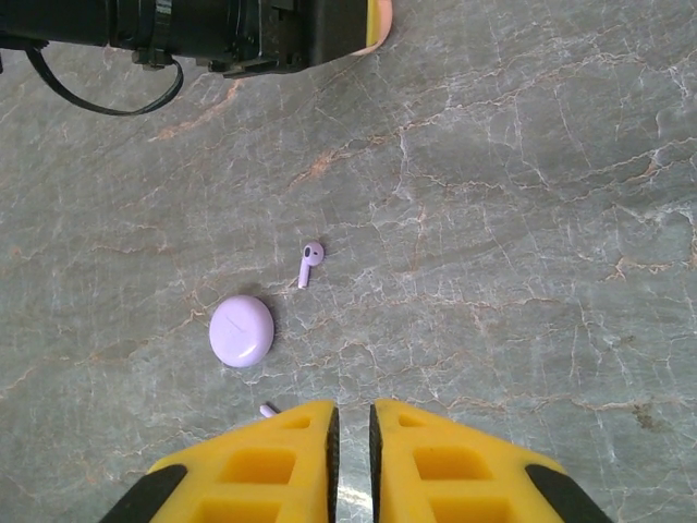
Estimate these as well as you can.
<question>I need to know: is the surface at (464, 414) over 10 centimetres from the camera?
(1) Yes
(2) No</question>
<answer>(1) Yes</answer>
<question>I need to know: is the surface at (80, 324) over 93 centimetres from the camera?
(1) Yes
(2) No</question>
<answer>(2) No</answer>
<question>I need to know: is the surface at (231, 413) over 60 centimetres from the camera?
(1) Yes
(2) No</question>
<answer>(2) No</answer>
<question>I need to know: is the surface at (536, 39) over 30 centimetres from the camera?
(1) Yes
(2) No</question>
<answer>(2) No</answer>
